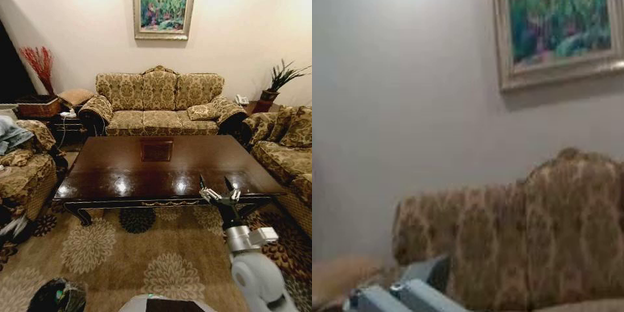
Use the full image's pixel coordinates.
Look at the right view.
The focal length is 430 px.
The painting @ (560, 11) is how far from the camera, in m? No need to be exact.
2.6 metres
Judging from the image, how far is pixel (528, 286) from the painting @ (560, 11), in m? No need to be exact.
1.3 metres
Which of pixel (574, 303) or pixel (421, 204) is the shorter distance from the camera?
pixel (574, 303)
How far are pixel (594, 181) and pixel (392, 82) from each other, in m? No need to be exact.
1.4 metres
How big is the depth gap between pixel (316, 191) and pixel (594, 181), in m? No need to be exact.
0.7 metres
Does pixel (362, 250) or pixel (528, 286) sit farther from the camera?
pixel (362, 250)
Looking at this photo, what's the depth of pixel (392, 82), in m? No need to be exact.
2.8 metres
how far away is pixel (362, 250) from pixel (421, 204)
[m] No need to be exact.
0.6 metres
